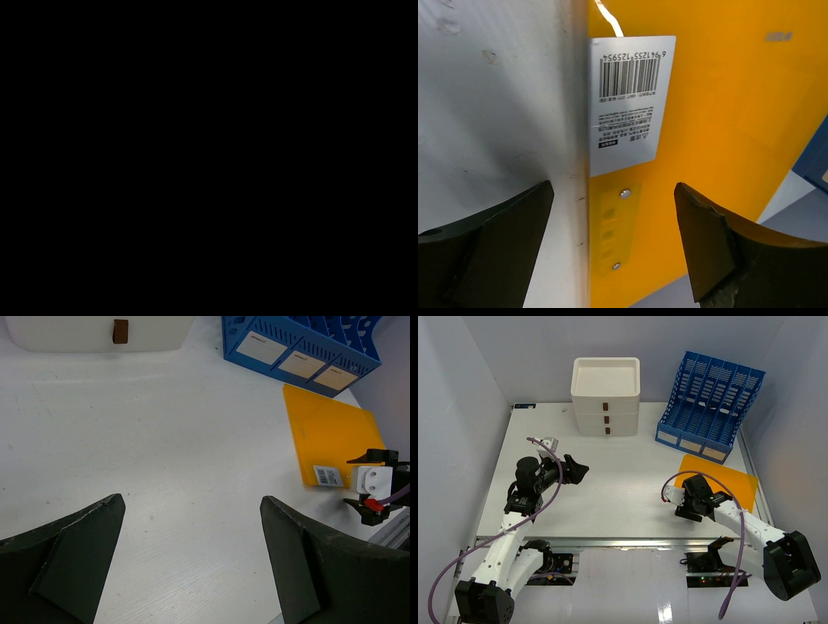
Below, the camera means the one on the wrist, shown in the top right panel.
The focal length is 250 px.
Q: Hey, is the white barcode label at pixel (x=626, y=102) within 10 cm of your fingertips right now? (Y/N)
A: Y
